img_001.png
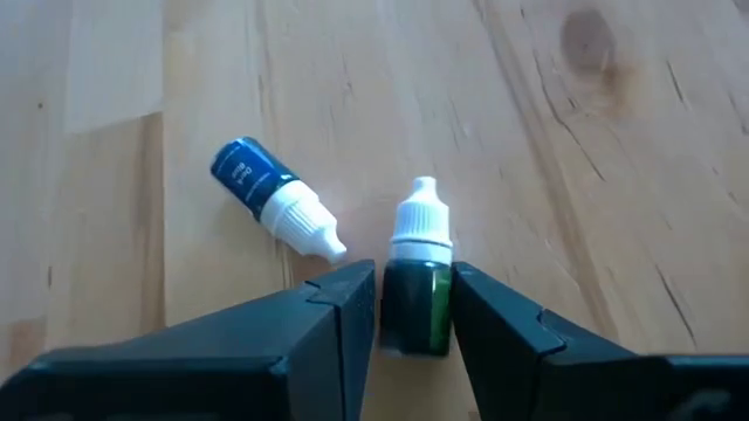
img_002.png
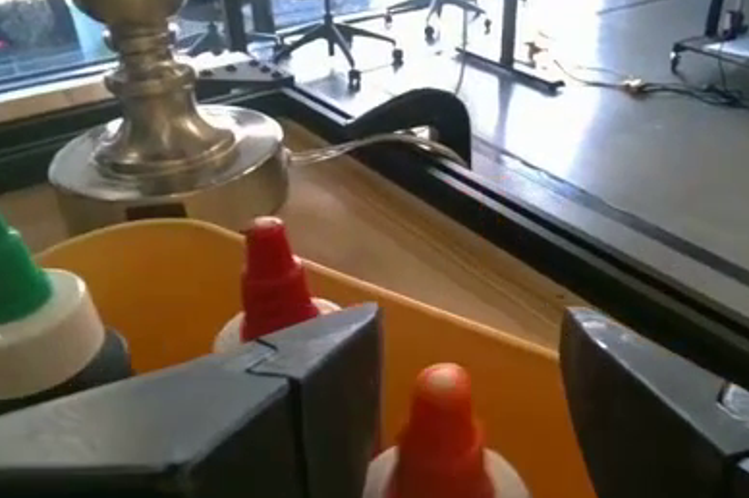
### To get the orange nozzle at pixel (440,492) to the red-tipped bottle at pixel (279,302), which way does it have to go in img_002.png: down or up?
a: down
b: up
b: up

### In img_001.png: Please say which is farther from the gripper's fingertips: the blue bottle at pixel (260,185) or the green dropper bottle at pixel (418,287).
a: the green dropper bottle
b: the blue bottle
b: the blue bottle

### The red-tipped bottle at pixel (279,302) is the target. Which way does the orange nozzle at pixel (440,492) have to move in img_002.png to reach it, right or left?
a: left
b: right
a: left

